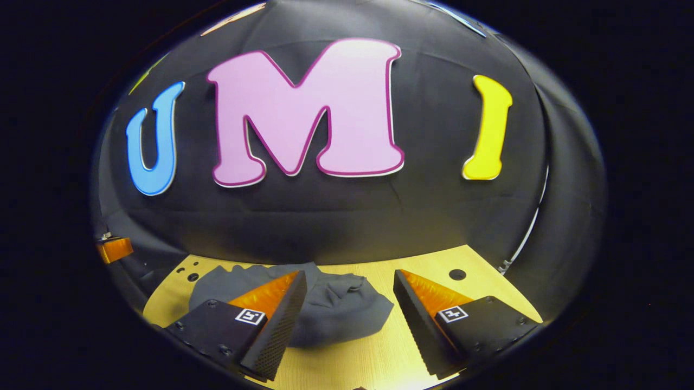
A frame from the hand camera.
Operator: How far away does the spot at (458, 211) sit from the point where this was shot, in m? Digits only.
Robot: 0.392
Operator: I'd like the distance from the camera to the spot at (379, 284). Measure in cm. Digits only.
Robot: 40.5
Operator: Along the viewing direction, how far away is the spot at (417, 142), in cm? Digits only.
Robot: 28.4
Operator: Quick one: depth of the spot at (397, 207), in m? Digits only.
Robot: 0.360
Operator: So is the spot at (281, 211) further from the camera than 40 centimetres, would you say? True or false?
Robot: False
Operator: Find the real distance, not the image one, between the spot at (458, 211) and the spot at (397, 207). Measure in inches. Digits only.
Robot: 7.6
